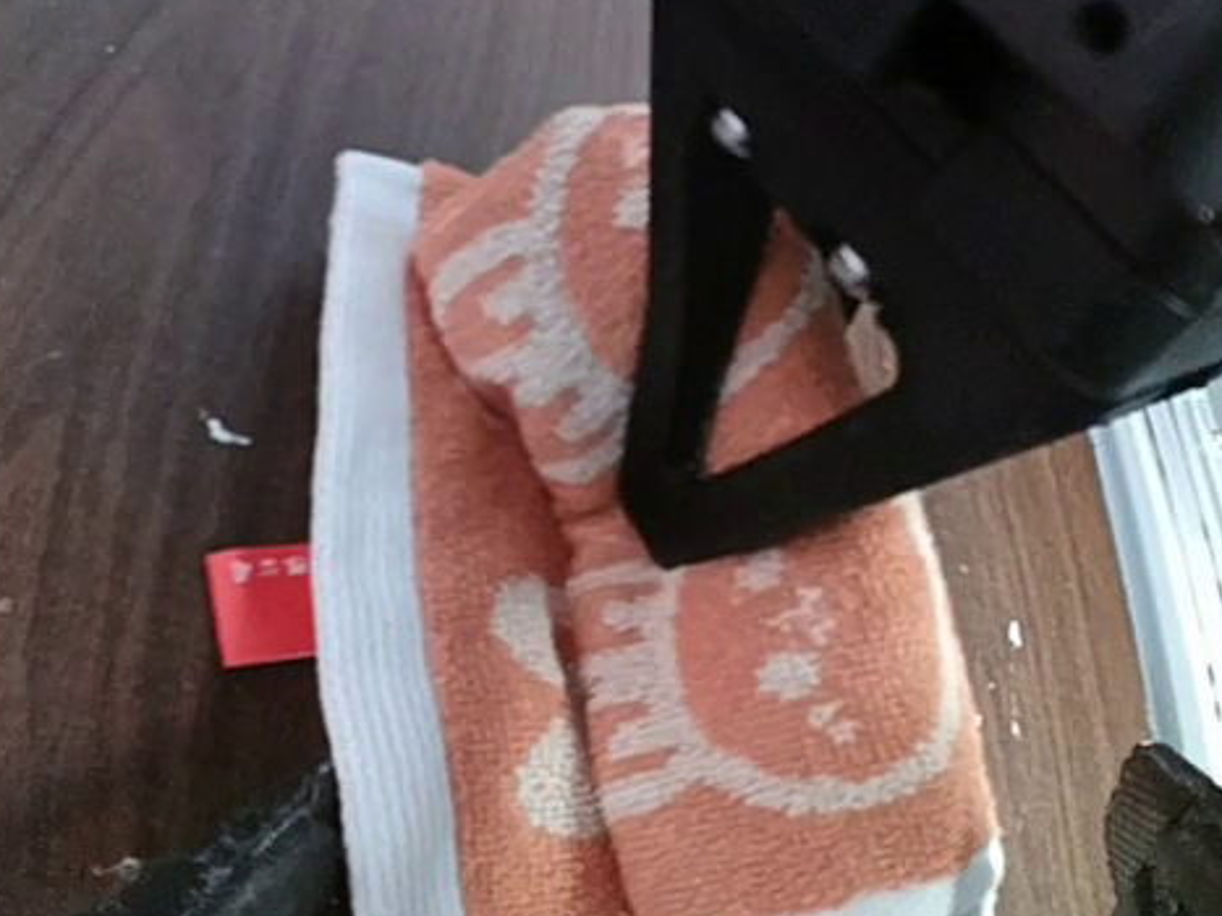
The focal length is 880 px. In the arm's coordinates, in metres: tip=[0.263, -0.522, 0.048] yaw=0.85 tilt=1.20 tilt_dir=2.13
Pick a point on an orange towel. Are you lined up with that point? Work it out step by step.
Orange towel: at (726, 755)
Where the gripper would land if lowered vertically: (749, 807)
Offset right in the picture ≈ -0.002 m
Offset up in the picture ≈ 0.006 m
Picture right, in the arm's axes = (cos(yaw), sin(yaw)) = (cos(0.85), sin(0.85)) = (0.660, 0.751)
Picture up, in the arm's axes = (-sin(yaw), cos(yaw)) = (-0.751, 0.660)
Move = offset right * picture right + offset up * picture up = -0.002 * (0.660, 0.751) + 0.006 * (-0.751, 0.660) = (-0.006, 0.002) m
New position = tip + move = (0.263, -0.522) + (-0.006, 0.002) = (0.257, -0.520) m
Distance to move = sqrt((-0.006)^2 + 0.002^2) = 0.006 m
Lined up (within 0.02 m)? 0.006 < 0.02, so yes
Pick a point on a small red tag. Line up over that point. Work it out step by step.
Small red tag: at (260, 584)
Where the gripper would land if lowered vertically: (749, 807)
Offset right in the picture ≈ -0.056 m
Offset up in the picture ≈ 0.023 m
Picture right, in the arm's axes = (cos(yaw), sin(yaw)) = (cos(0.85), sin(0.85)) = (0.660, 0.751)
Picture up, in the arm's axes = (-sin(yaw), cos(yaw)) = (-0.751, 0.660)
Move = offset right * picture right + offset up * picture up = -0.056 * (0.660, 0.751) + 0.023 * (-0.751, 0.660) = (-0.054, -0.027) m
New position = tip + move = (0.263, -0.522) + (-0.054, -0.027) = (0.209, -0.549) m
Distance to move = sqrt((-0.054)^2 + (-0.027)^2) = 0.060 m
Lined up before moving (within 0.02 m)? 0.060 >= 0.02, so no
